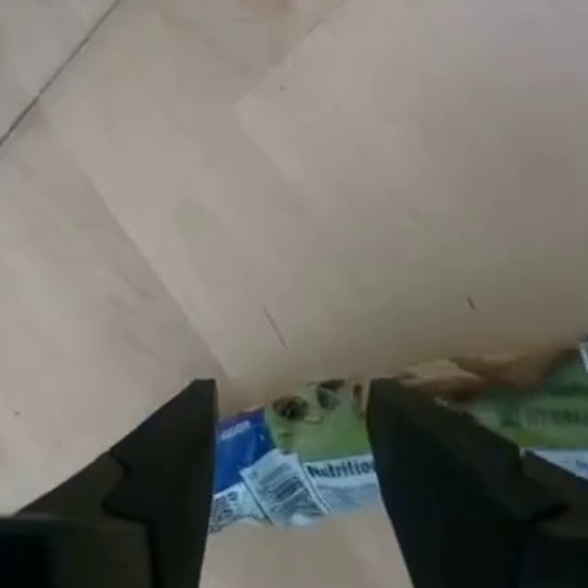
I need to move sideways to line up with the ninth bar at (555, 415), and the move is 5 centimeters right.
